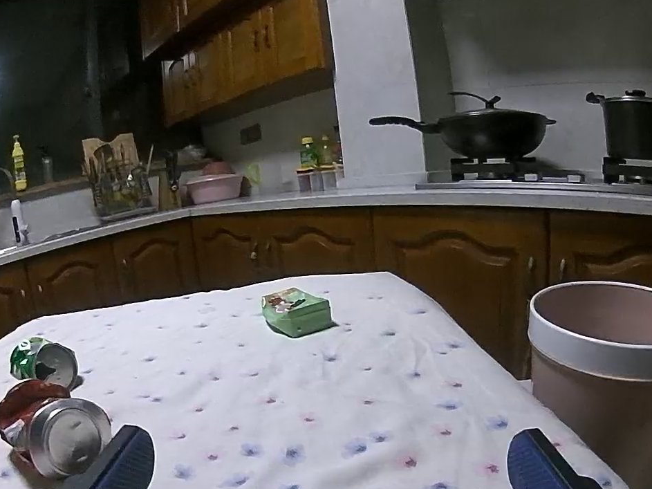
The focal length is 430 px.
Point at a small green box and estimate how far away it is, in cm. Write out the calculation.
Pixel: (296, 312)
Edges: (265, 321), (329, 302)
Size in the image = √((329 − 265)² + (321 − 302)²) = 67 px
Actual size ≈ 7.8 cm
Distance = focal length × actual size ÷ size in the image = 430 × 7.8 ÷ 67 = 50.1 cm
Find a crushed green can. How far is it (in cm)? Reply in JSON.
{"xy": [41, 361], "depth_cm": 35.5}
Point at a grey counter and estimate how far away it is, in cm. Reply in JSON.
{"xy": [388, 196], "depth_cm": 103.0}
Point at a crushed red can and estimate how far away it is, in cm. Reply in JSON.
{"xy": [52, 428], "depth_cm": 23.2}
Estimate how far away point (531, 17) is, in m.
1.069
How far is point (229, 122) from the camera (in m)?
2.220
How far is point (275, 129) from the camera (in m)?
2.010
